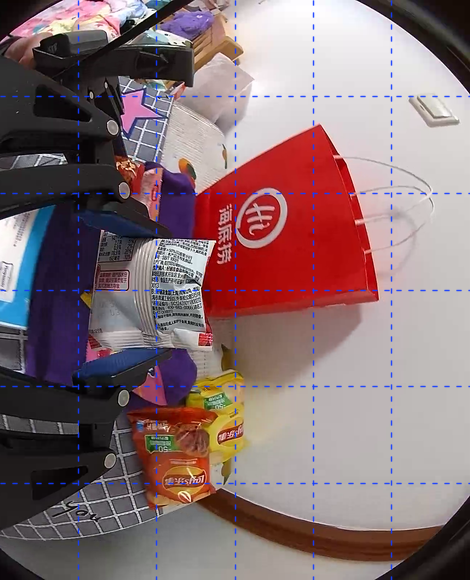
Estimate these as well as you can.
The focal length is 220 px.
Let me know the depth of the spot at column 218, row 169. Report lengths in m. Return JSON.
{"result_m": 0.467}
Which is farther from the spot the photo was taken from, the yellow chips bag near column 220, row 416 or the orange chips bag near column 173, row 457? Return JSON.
{"result": "yellow chips bag"}
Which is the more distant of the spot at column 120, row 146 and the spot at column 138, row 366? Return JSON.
{"result": "spot at column 120, row 146"}
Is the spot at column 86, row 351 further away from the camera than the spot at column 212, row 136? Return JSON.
{"result": false}
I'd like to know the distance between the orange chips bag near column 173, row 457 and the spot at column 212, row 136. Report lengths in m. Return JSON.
{"result_m": 0.671}
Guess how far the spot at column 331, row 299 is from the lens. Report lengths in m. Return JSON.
{"result_m": 0.222}
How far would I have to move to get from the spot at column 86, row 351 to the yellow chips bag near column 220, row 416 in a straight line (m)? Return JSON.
{"result_m": 0.221}
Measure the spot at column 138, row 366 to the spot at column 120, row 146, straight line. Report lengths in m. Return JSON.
{"result_m": 0.232}
